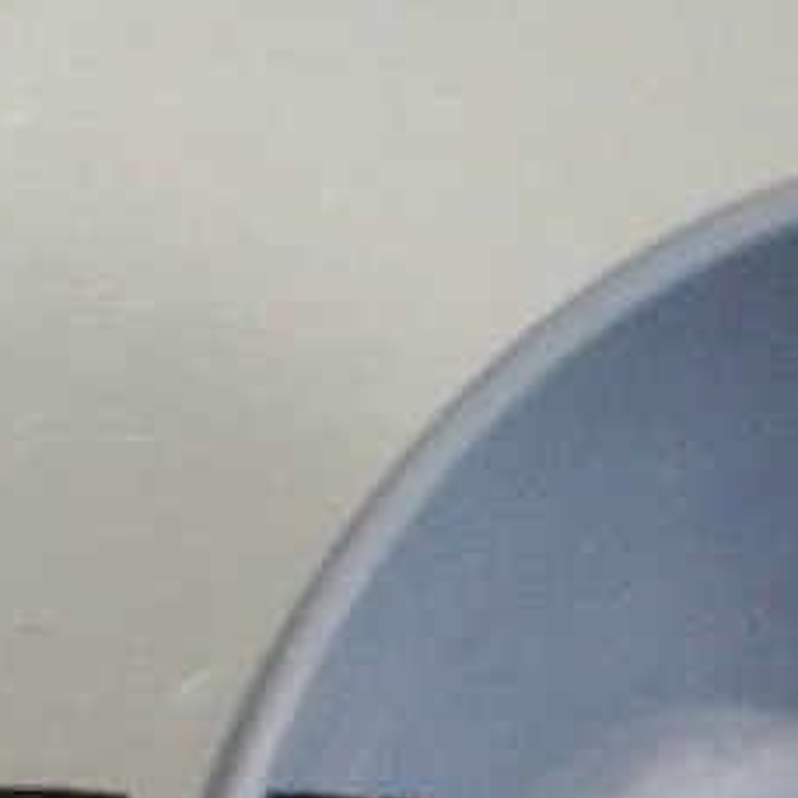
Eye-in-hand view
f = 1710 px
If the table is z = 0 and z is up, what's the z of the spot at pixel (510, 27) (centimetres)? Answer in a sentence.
It's 0.0 cm up.
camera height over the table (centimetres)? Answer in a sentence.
It's 26.1 cm up.
